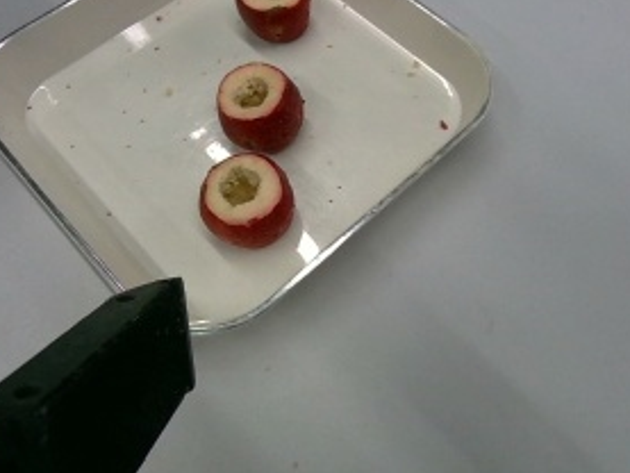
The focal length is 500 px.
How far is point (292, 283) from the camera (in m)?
0.15
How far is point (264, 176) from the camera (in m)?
0.16
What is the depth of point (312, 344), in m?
0.16
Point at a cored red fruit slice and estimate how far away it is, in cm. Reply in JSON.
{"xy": [246, 205], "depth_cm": 15.5}
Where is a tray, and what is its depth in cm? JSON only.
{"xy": [94, 85], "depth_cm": 19.6}
